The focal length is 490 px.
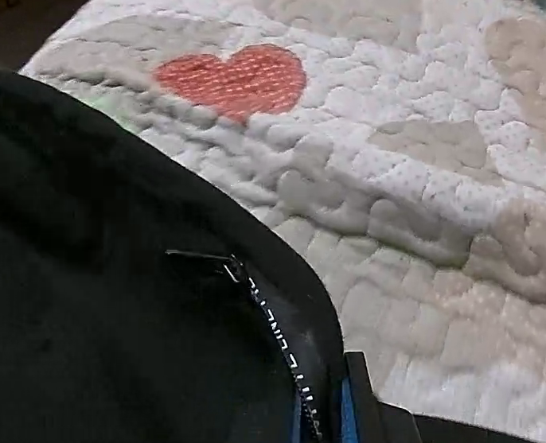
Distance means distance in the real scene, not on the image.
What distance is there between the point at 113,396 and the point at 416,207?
0.486 ft

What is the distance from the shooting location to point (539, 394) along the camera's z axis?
0.18 metres

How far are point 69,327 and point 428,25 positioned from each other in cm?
27.6

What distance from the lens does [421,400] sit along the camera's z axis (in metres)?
0.19

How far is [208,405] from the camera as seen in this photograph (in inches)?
6.19

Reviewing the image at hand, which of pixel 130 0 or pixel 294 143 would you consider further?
pixel 130 0

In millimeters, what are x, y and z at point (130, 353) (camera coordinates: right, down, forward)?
(-55, 49, 175)

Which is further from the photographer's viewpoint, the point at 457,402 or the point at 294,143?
the point at 294,143

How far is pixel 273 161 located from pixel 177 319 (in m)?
0.10

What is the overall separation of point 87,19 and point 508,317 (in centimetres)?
37.0

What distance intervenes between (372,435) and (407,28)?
27.8 cm

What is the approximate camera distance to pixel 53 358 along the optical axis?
0.18m

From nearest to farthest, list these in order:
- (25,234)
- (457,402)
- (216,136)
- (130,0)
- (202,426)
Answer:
(202,426)
(457,402)
(25,234)
(216,136)
(130,0)

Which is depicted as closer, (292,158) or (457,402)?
(457,402)

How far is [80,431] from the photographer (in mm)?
161

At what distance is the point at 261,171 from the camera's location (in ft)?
0.79

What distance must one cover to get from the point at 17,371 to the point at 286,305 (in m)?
0.14

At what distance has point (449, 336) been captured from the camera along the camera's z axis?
0.646 feet

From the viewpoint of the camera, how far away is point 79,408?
0.17 meters

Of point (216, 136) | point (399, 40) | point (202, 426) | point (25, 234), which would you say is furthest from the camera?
point (399, 40)

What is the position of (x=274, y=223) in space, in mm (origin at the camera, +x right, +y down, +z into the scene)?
(1, 1, 237)

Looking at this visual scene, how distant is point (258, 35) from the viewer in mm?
304

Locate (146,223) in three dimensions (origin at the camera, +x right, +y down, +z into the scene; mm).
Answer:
(-50, 0, 189)
